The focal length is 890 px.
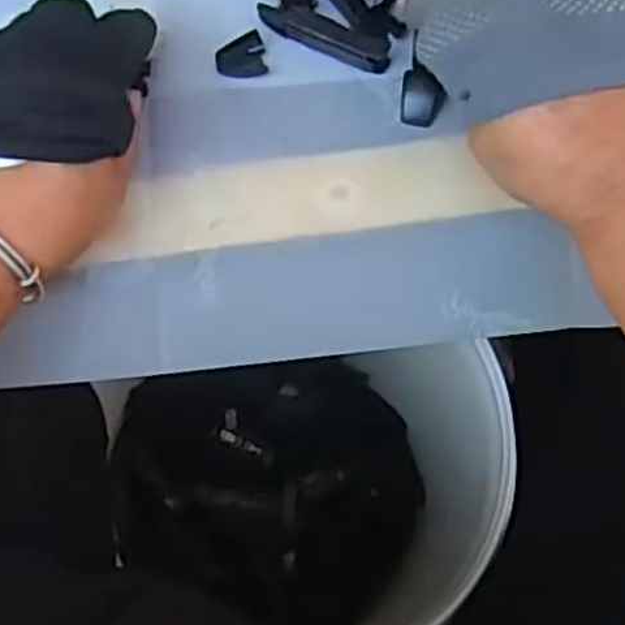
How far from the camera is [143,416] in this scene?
0.721 meters

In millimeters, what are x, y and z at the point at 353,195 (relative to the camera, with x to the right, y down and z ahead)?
(17, -50, 381)

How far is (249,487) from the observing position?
2.303 ft

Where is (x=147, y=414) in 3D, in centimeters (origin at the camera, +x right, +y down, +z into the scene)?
(-13.5, 8.3, 72.2)

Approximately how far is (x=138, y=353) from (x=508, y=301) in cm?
16.1

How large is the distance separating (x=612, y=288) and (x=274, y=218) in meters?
0.138

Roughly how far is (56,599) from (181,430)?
0.351m

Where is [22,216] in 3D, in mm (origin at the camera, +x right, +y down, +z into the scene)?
(-104, -34, 311)

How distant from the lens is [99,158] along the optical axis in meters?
0.329

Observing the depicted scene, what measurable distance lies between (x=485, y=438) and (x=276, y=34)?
306 mm

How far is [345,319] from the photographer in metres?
0.382

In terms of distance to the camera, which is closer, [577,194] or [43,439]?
[577,194]

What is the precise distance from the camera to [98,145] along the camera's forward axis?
326mm

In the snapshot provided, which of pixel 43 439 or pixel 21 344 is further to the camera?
pixel 43 439

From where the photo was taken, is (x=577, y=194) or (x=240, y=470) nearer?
(x=577, y=194)

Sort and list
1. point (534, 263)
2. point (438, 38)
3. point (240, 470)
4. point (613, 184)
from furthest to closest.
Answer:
1. point (240, 470)
2. point (534, 263)
3. point (438, 38)
4. point (613, 184)

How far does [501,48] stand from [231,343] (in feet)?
0.527

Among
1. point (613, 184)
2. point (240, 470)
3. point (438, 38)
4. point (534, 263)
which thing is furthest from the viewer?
point (240, 470)

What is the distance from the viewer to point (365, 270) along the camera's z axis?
379 mm

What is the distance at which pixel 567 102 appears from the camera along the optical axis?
1.081 ft

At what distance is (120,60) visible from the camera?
345 millimetres

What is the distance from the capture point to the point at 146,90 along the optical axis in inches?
15.60
